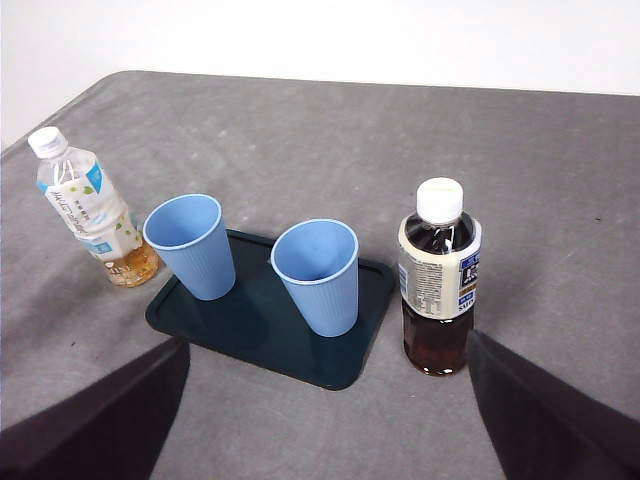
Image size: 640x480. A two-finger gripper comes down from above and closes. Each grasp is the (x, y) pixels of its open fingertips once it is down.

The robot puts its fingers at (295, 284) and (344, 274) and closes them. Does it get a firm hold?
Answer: No

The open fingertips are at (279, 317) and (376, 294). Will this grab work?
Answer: No

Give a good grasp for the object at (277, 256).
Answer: [[273, 279], [363, 257]]

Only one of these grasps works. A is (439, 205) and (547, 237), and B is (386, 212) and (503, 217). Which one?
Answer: B

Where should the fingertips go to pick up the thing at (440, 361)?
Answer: [[392, 210], [494, 241]]

